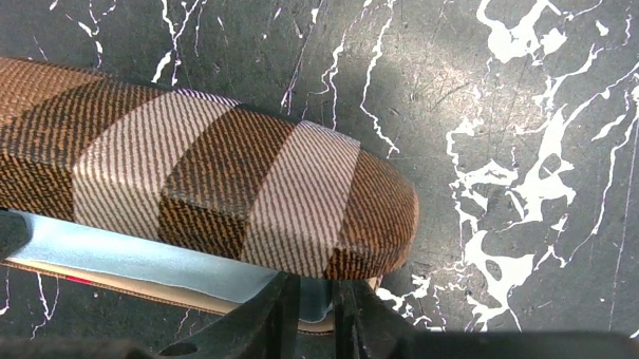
1. I want to know the distance between the gripper fingertips and the brown plaid case located at (203, 172). Use centimeters. Round it.
7 cm.
